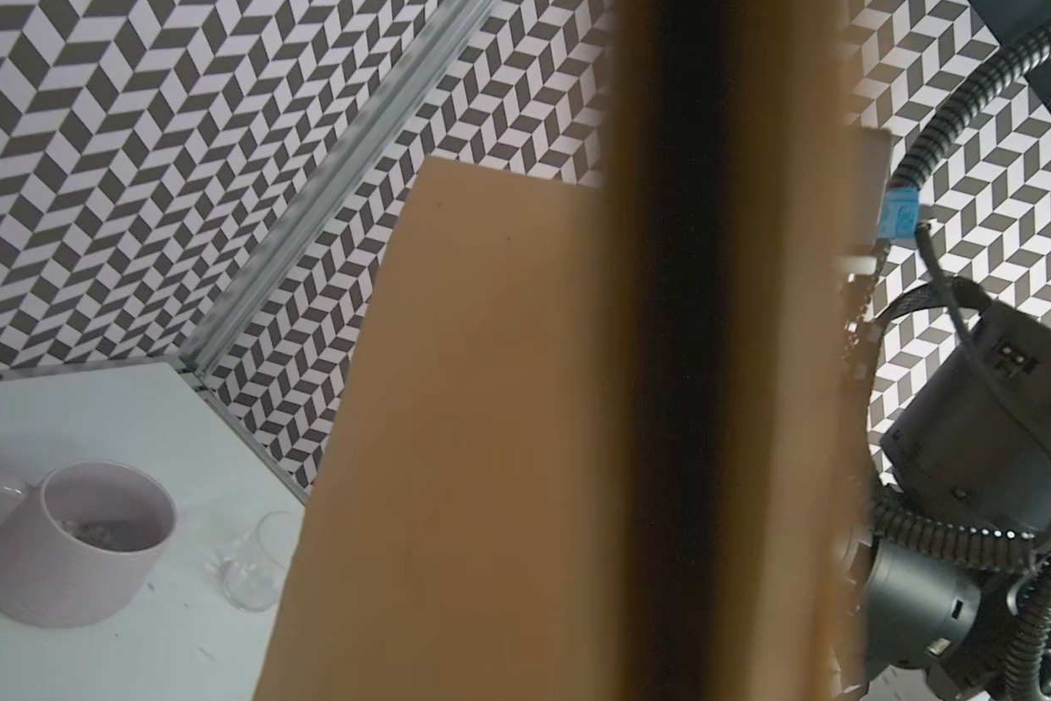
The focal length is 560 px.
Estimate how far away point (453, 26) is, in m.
0.63
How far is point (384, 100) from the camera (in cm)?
65.2
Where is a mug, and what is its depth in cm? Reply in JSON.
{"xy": [67, 560], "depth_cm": 41.6}
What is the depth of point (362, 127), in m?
0.66
